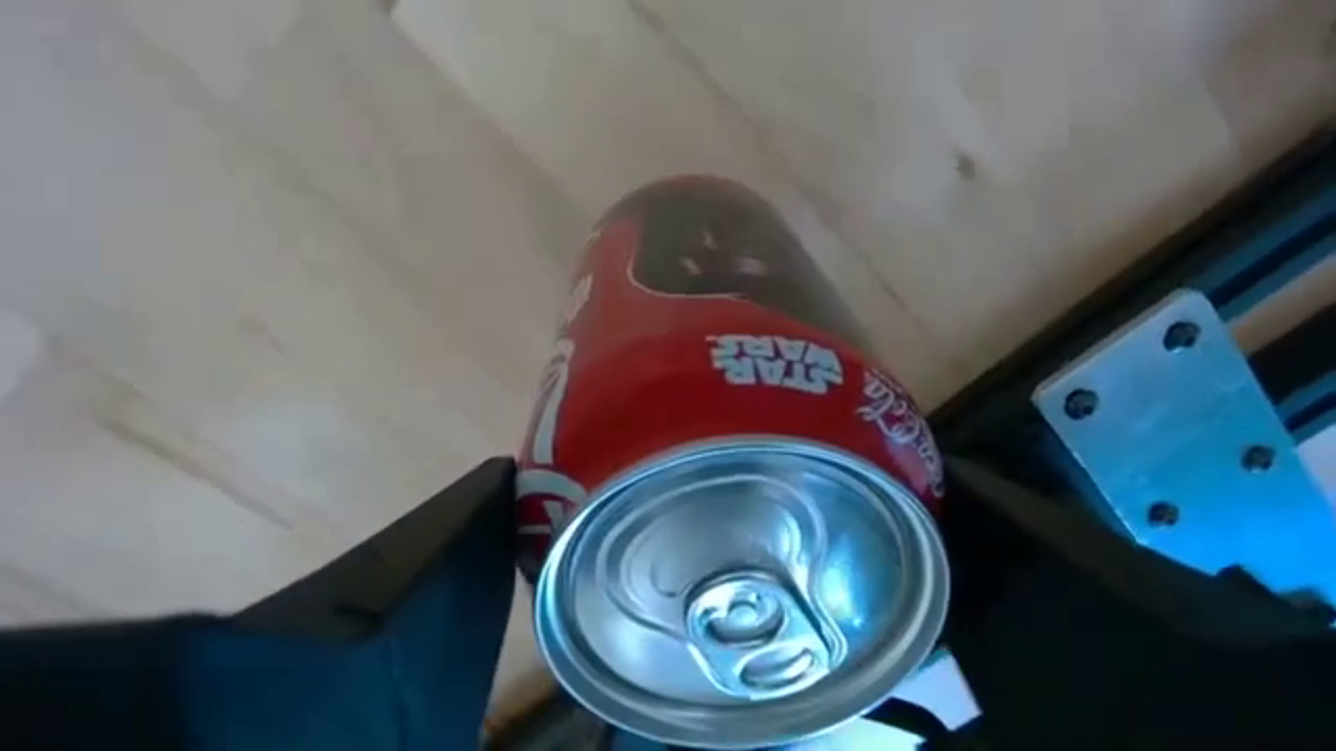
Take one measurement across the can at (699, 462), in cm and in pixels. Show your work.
Actual size: about 5.5 cm
Endpoints: (521, 470), (938, 452)
Size in pixels = sqrt((938 - 521)^2 + (470 - 452)^2) = 417 px
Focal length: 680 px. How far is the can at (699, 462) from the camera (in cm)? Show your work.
Distance = focal length * actual size / size in pixels = 680 * 5.5 / 417 = 9.0 cm
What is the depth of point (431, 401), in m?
0.208
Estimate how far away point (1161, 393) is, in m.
0.177
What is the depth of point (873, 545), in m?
0.086
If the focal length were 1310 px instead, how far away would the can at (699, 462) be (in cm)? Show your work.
Distance = focal length * actual size / size in pixels = 1310 * 5.5 / 417 = 17.3 cm
